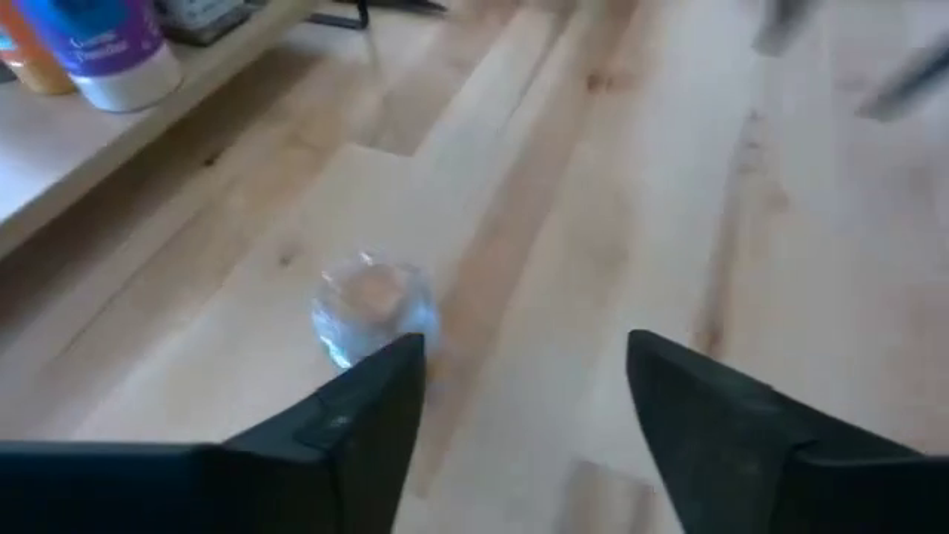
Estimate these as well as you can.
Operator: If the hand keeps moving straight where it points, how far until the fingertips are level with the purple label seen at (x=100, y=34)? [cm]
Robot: 13.8 centimetres
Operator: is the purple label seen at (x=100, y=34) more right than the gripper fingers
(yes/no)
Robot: no
